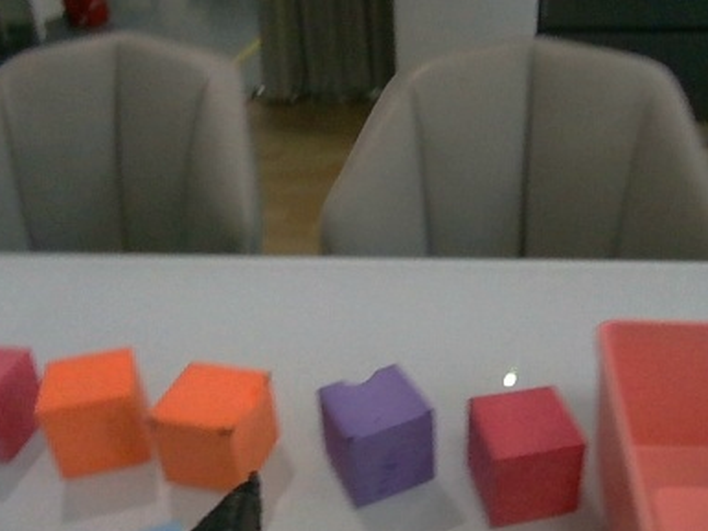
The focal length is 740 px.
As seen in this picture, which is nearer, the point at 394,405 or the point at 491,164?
the point at 394,405

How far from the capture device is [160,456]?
1.604 feet

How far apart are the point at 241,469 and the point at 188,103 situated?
59.3 cm

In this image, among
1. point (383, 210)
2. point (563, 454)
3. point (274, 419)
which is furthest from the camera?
point (383, 210)

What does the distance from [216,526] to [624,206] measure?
87.2 cm

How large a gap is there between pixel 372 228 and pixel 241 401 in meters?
0.426

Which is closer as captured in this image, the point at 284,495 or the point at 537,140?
the point at 284,495

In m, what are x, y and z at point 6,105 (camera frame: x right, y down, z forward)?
(-0.461, -0.211, 1.034)

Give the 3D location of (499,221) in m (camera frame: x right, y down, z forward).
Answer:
(0.187, -0.056, 0.936)

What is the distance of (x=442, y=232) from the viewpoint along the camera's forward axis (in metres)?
0.940

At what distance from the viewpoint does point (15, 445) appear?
1.754ft

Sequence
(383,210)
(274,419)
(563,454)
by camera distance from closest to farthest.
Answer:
(563,454) → (274,419) → (383,210)

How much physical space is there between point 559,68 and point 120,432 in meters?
0.677

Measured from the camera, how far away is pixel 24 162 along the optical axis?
1.033m

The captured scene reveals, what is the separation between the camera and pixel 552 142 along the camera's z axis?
90.5 centimetres

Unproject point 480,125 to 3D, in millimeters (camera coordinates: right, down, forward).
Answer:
(160, -175, 928)

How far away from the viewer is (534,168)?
913 millimetres

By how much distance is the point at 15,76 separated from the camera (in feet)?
3.400

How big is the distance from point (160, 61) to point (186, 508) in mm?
667

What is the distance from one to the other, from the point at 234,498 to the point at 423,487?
0.402 m

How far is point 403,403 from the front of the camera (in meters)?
0.458

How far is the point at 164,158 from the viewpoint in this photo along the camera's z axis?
968 mm

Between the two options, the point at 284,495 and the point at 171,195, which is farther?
the point at 171,195
